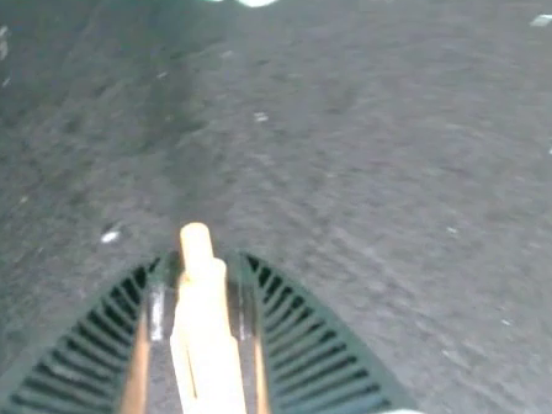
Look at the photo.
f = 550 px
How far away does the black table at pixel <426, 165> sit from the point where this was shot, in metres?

It's 0.22 metres away.

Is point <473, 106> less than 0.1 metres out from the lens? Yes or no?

No

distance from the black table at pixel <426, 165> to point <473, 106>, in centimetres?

Around 3 centimetres.

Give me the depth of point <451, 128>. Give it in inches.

Its depth is about 9 inches.

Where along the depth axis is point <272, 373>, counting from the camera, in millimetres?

Somewhere near 96 millimetres.

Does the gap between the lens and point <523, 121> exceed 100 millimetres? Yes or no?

Yes

